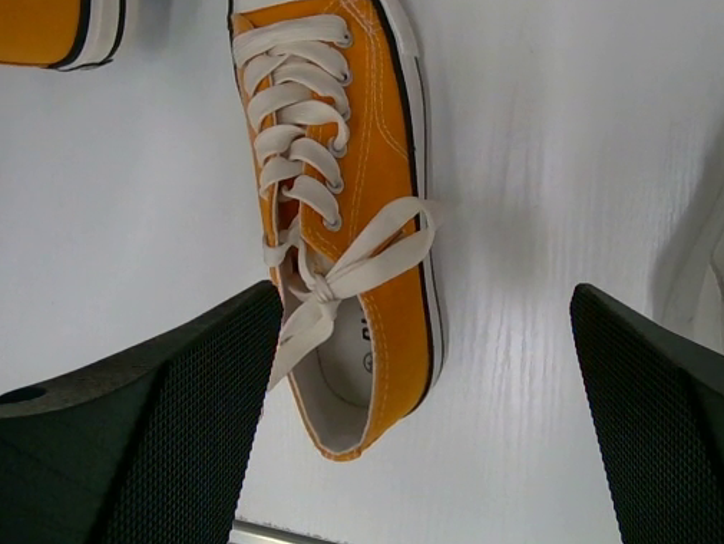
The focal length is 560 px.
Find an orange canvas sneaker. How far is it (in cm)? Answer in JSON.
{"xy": [320, 29], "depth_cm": 24.1}
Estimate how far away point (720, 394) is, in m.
0.079
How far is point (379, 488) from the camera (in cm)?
30.8
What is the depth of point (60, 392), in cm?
7.8
